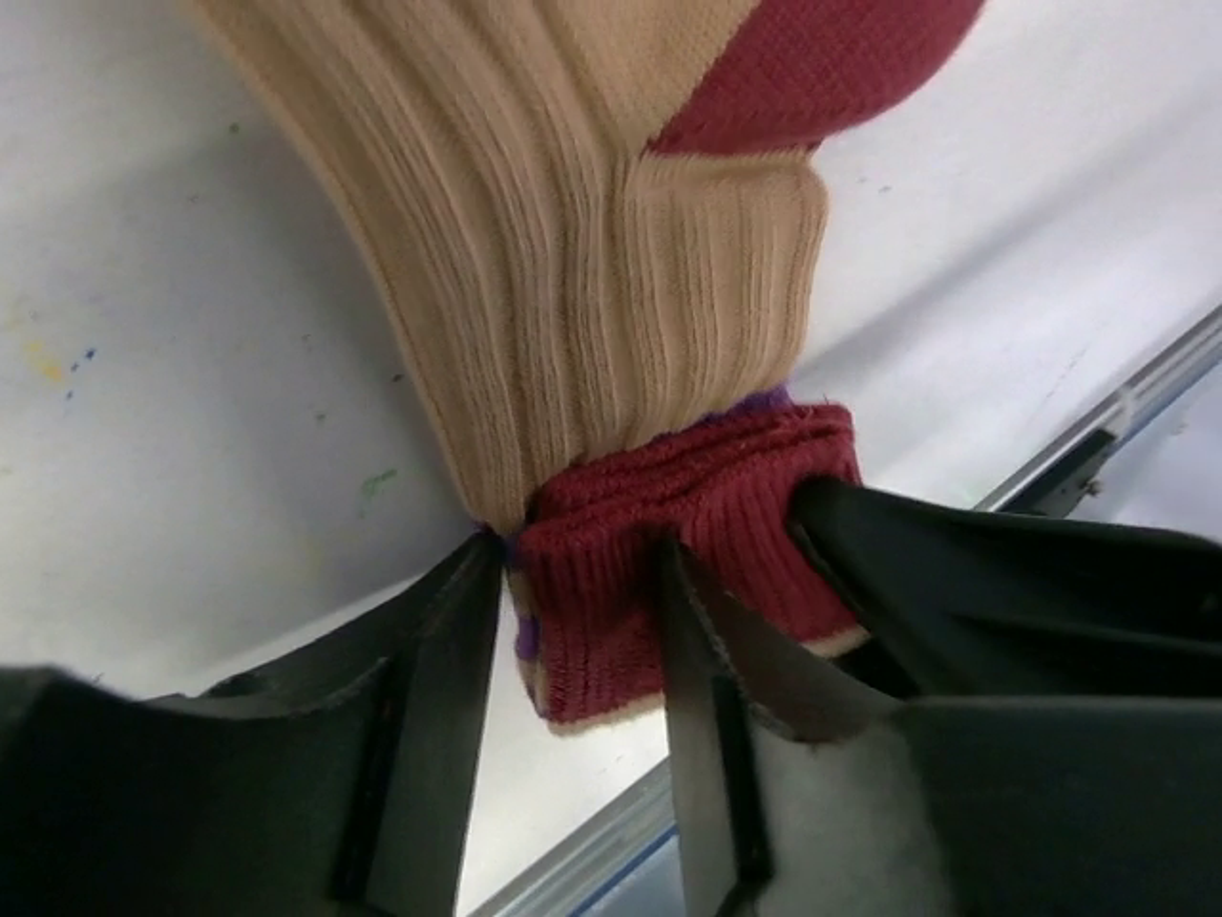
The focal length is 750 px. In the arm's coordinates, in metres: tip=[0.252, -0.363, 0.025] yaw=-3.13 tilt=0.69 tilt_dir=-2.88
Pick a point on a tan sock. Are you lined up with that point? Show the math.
Tan sock: pixel (592, 291)
Where the gripper would land if lowered straight down: (578, 552)
Error right in the image ≈ 0.002 m
Error up in the image ≈ 0.058 m
Image right, in the arm's axes = (cos(yaw), sin(yaw)) = (cos(-3.13), sin(-3.13)) = (-1.000, -0.012)
Image up, in the arm's axes = (-sin(yaw), cos(yaw)) = (0.012, -1.000)
Move = error right · image right + error up · image up = 0.002 · (-1.000, -0.012) + 0.058 · (0.012, -1.000) = (-0.001, -0.058) m
Goal = tip + move = (0.252, -0.363) + (-0.001, -0.058) = (0.251, -0.421) m
Distance to move = √((-0.001)² + (-0.058)²) = 0.058 m
Lined up (within 0.02 m)? 0.058 ≥ 0.02, so no
